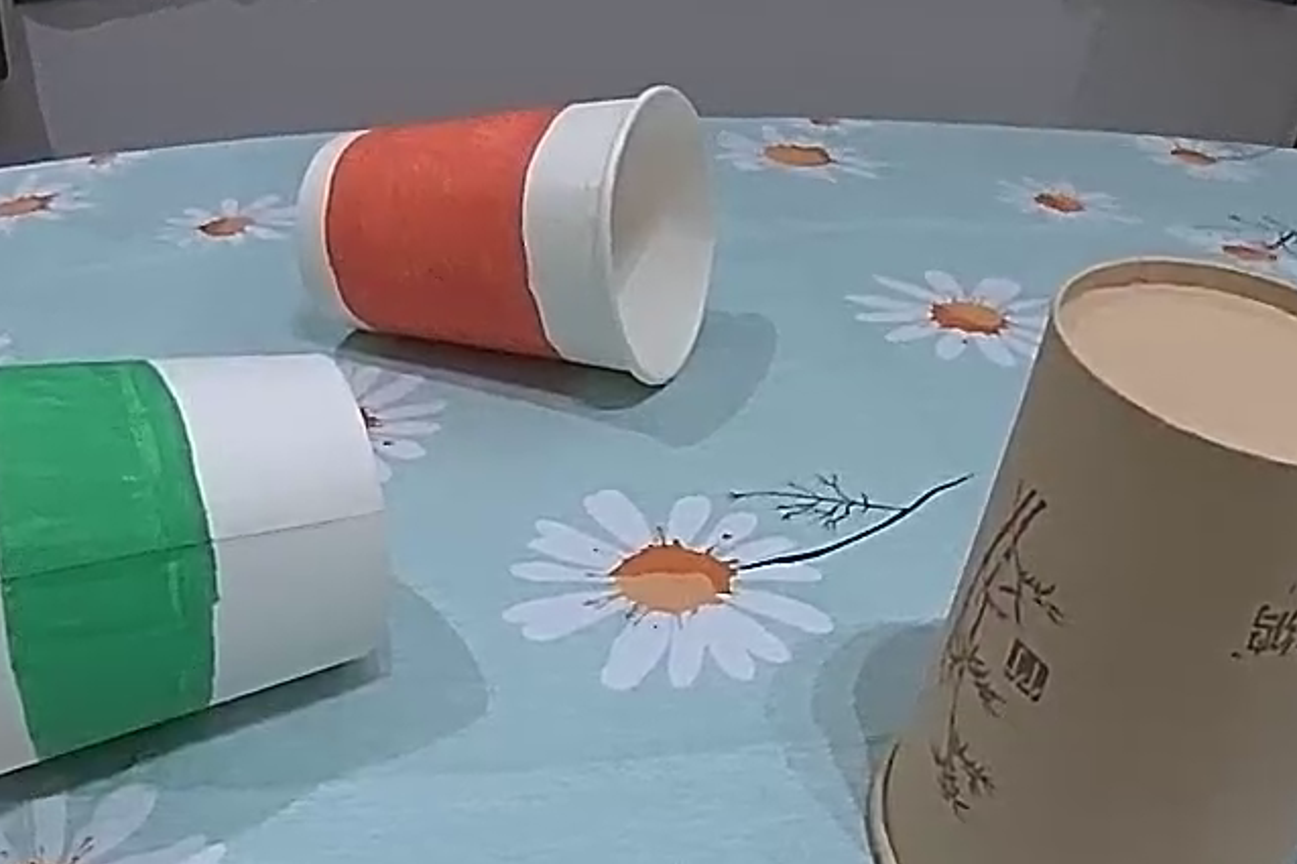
larger camera distance the orange-banded cup at [525, 232] or the brown paper cup at [1167, 619]	orange-banded cup
the orange-banded cup at [525, 232] breadth (meters)	0.058
true distance the brown paper cup at [1167, 619] to the orange-banded cup at [525, 232] (meters)	0.181
max dimension of the orange-banded cup at [525, 232] (meters)	0.106
